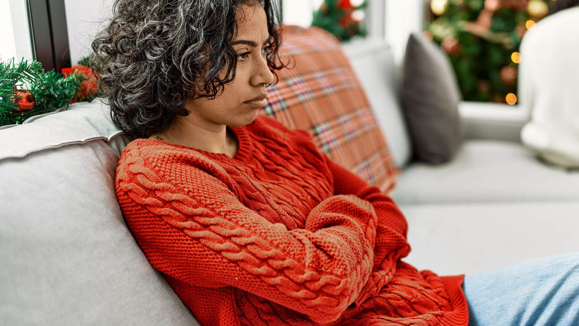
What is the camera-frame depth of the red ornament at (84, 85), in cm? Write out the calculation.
Opposite edges: (76, 64), (85, 100)
Actual span parallel to the image plane ≈ 7.0 cm
Span in the image = sqrt((85 - 76)^2 + (100 - 64)^2) = 37 px
Focal length ≈ 580 px
Distance from the camera = focal length * actual span / span in the image = 580 * 7.0 / 37 = 109.7 cm
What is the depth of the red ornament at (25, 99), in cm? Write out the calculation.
Opposite edges: (23, 88), (23, 112)
Actual span parallel to the image plane ≈ 4.0 cm
Span in the image = 112 - 88 = 24 px
Distance from the camera = focal length * actual span / span in the image = 580 * 4.0 / 24 = 96.7 cm
